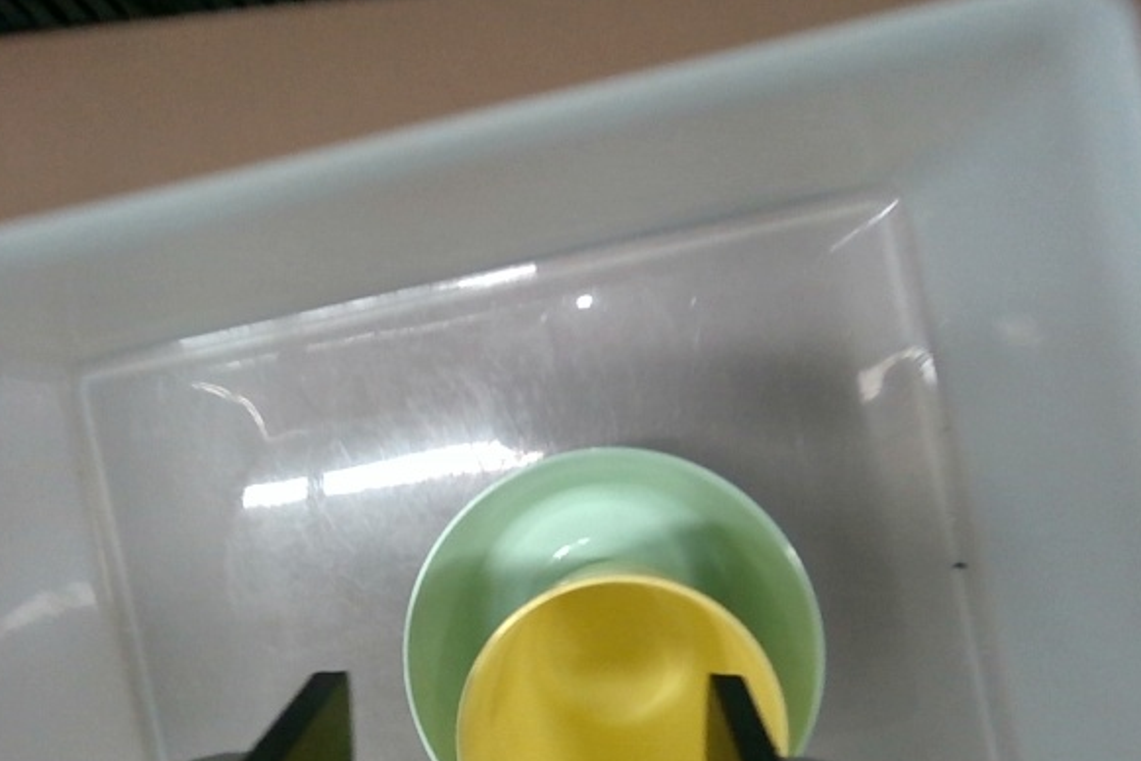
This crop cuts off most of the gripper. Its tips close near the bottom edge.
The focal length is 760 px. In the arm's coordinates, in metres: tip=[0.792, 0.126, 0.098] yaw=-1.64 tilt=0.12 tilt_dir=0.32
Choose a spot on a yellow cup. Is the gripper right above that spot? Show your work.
Yellow cup: pixel (583, 707)
Spot straight below the gripper: (556, 640)
Error right in the image ≈ 0.008 m
Error up in the image ≈ -0.022 m
Image right, in the arm's axes = (cos(yaw), sin(yaw)) = (cos(-1.64), sin(-1.64)) = (-0.069, -0.998)
Image up, in the arm's axes = (-sin(yaw), cos(yaw)) = (0.998, -0.069)
Move = error right · image right + error up · image up = 0.008 · (-0.069, -0.998) + (-0.022) · (0.998, -0.069) = (-0.023, -0.006) m
Target = tip + move = (0.792, 0.126) + (-0.023, -0.006) = (0.769, 0.120) m
Length of the move = √((-0.023)² + (-0.006)²) = 0.024 m
Lined up (within 0.02 m)? 0.024 ≥ 0.02, so no
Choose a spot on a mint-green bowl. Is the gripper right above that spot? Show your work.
Mint-green bowl: pixel (636, 510)
Spot straight below the gripper: (556, 640)
Error right in the image ≈ 0.027 m
Error up in the image ≈ 0.042 m
Image right, in the arm's axes = (cos(yaw), sin(yaw)) = (cos(-1.64), sin(-1.64)) = (-0.069, -0.998)
Image up, in the arm's axes = (-sin(yaw), cos(yaw)) = (0.998, -0.069)
Move = error right · image right + error up · image up = 0.027 · (-0.069, -0.998) + 0.042 · (0.998, -0.069) = (0.040, -0.030) m
Target = tip + move = (0.792, 0.126) + (0.040, -0.030) = (0.832, 0.096) m
Length of the move = √(0.040² + (-0.030)²) = 0.050 m
Lined up (within 0.02 m)? 0.050 ≥ 0.02, so no
